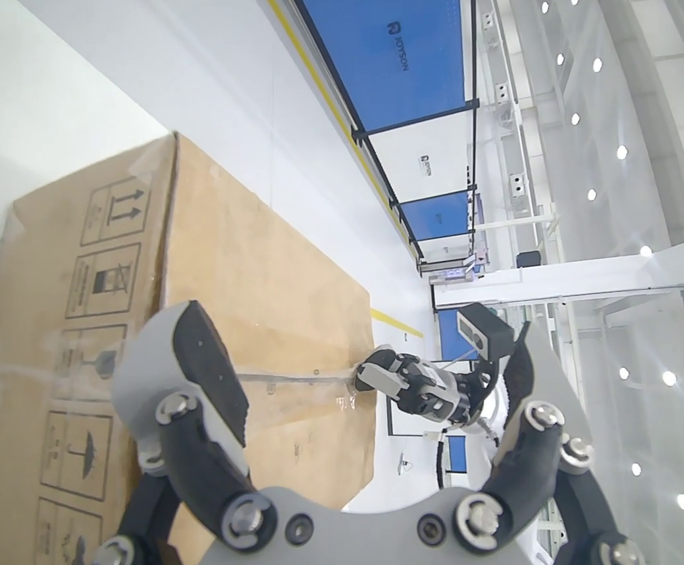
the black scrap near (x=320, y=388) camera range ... Not in frame
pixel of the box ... (x=234, y=277)
